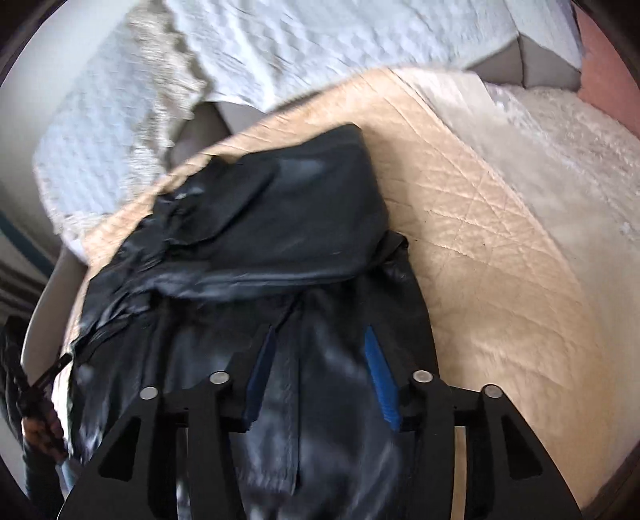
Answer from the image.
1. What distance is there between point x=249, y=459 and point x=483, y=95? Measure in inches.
Somewhere around 16.7 in.
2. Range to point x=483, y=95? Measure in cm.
About 19.4 cm from the camera.
